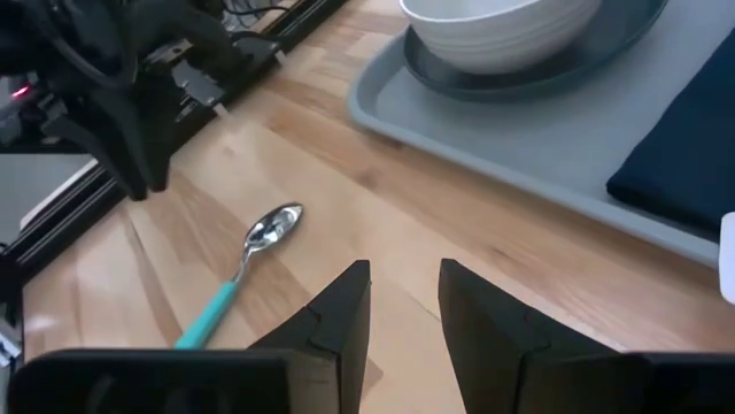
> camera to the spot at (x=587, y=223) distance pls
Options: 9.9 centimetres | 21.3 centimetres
21.3 centimetres
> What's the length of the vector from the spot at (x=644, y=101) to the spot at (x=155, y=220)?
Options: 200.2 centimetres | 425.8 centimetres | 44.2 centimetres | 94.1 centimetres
44.2 centimetres
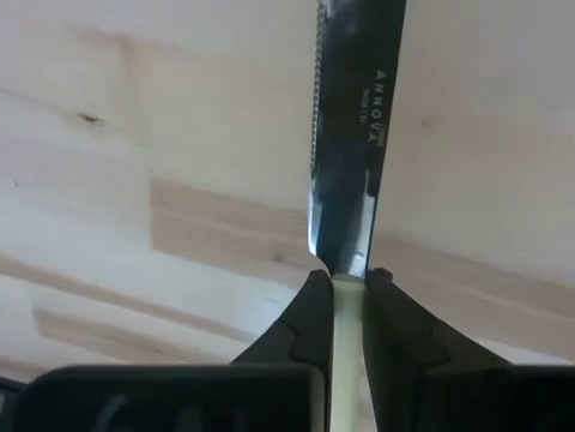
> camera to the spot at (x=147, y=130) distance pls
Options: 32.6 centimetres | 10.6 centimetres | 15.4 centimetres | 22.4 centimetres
15.4 centimetres
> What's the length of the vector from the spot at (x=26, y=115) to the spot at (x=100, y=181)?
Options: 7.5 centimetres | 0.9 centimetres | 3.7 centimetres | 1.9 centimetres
3.7 centimetres
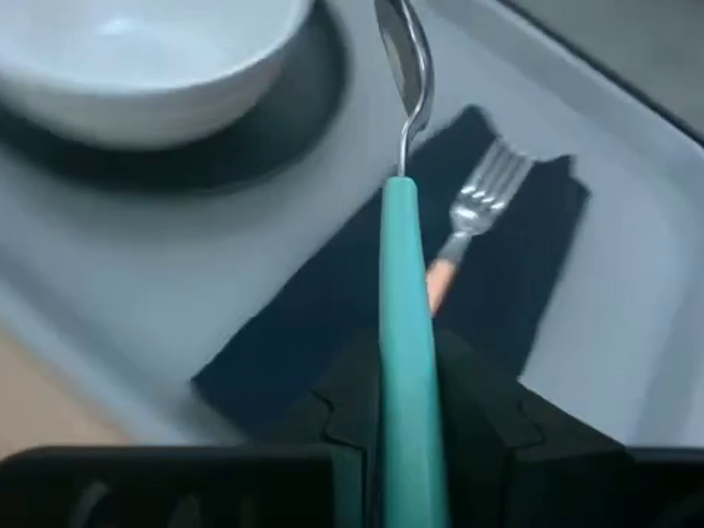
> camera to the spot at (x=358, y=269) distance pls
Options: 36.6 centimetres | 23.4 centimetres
23.4 centimetres
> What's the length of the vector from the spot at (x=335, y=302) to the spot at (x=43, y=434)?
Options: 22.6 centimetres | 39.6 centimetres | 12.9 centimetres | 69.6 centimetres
12.9 centimetres
